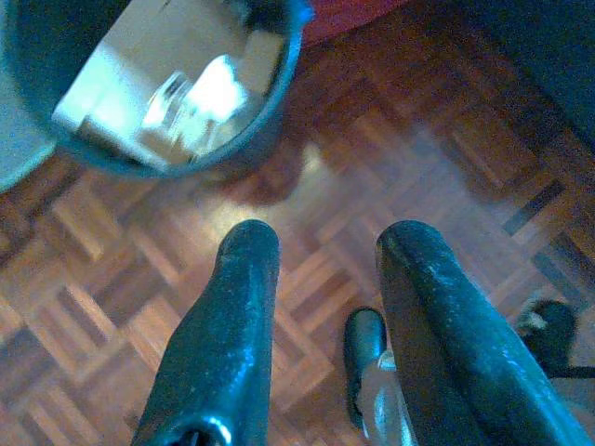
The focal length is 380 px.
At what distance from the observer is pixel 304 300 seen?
0.613 m

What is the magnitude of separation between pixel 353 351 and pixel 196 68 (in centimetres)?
42.9

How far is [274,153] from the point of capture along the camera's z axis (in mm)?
620

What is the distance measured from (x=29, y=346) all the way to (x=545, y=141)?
0.905 meters

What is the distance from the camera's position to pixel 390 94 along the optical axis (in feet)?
2.036

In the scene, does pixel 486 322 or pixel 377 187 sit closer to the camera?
pixel 486 322

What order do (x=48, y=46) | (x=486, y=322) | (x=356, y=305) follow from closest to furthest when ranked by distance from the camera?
(x=486, y=322)
(x=48, y=46)
(x=356, y=305)

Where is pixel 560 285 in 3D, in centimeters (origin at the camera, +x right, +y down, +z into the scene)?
(41.9, 10.3, 60.8)

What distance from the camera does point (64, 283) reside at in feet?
2.032

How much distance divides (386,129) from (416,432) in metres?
0.591

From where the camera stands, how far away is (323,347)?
608 millimetres

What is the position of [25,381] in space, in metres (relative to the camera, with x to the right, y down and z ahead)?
(-0.447, 0.259, 0.613)

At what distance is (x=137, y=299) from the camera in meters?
0.609

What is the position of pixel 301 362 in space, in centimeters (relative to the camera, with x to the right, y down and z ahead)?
(0.2, 22.6, 60.7)

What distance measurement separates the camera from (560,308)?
601mm

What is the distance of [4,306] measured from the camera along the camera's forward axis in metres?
0.619

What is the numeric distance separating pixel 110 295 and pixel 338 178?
0.418 m

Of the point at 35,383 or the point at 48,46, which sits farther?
the point at 35,383

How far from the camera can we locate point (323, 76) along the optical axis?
62.1 cm

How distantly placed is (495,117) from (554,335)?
0.356 meters

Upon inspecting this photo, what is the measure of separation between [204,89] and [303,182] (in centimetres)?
28.3

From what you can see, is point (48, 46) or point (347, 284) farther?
point (347, 284)

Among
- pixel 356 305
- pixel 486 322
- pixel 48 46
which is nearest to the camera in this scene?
pixel 486 322
